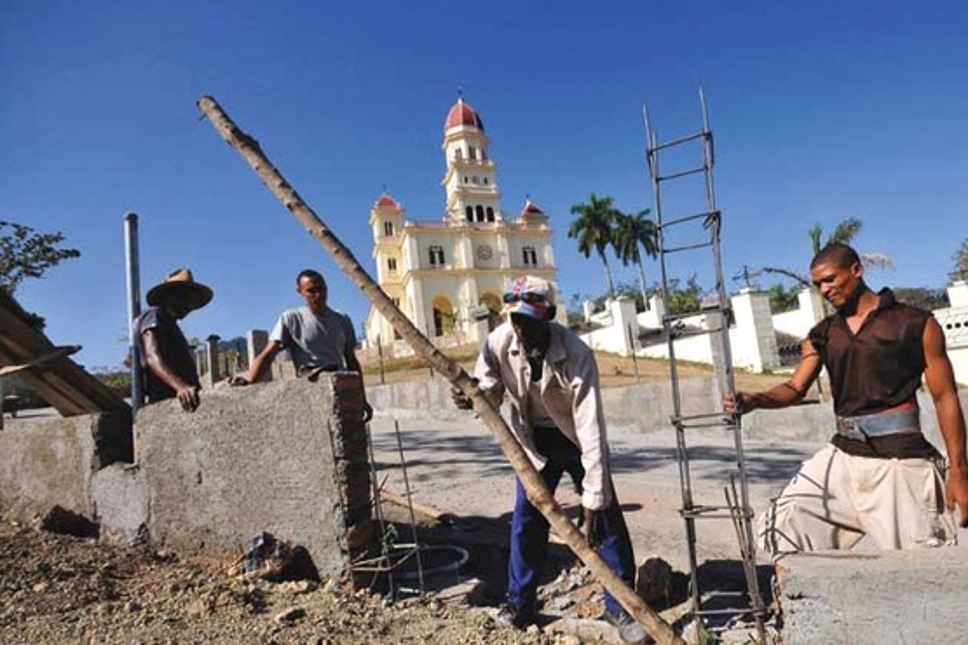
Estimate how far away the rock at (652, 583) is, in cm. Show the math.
Edges: (654, 556), (654, 605)
Actual size ≈ 25.5 cm
Size in pixels = 605 − 556 = 49 px
Focal length ≈ 600 px
Depth = focal length × actual size / size in pixels = 600 × 25.5 / 49 = 312.2 cm
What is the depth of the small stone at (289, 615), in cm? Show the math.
Edges: (273, 619), (305, 611)
Actual size ≈ 15.8 cm
Size in pixels = √((305 − 273)² + (619 − 611)²) = 33 px
Depth = focal length × actual size / size in pixels = 600 × 15.8 / 33 = 287.3 cm
